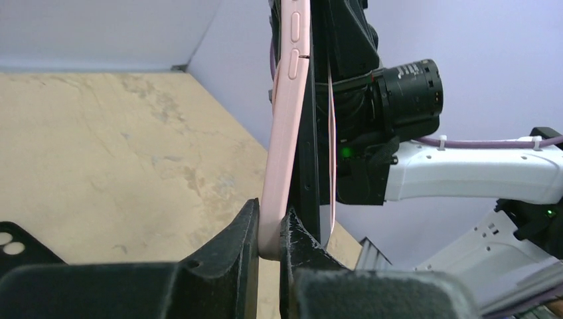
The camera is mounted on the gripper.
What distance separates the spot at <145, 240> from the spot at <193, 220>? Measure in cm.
9.1 centimeters

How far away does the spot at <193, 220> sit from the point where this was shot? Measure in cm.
49.4 centimeters

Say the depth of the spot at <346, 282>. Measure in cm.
3.2 centimeters

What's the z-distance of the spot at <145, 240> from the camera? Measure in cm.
41.7 centimeters

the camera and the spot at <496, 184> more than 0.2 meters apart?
Yes

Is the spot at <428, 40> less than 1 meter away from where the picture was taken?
Yes

